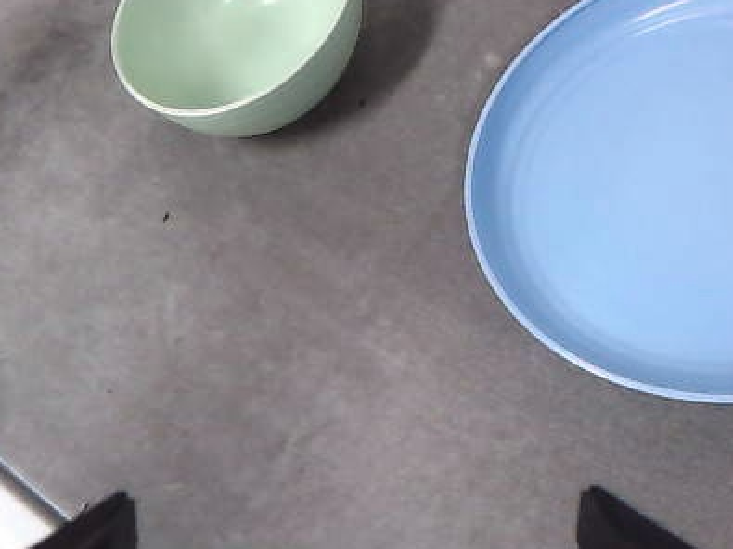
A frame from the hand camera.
What distance is the green bowl @ [240, 10] from the camera at (mm)?
474 millimeters
What distance is the blue plate @ [713, 173] from the camera at (mm)?
352 millimeters
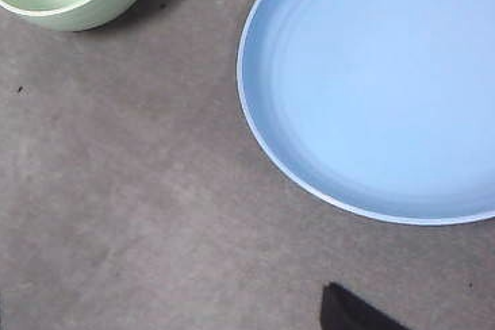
What distance is the blue plate @ [426, 53] from the camera at (mm)?
352 millimeters
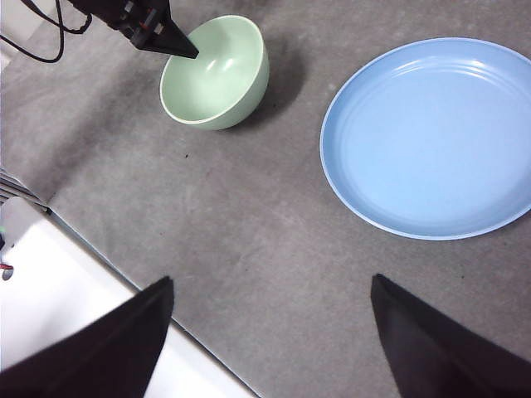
What distance is the bowl @ [216, 70] from the camera at (mm)?
466 millimeters
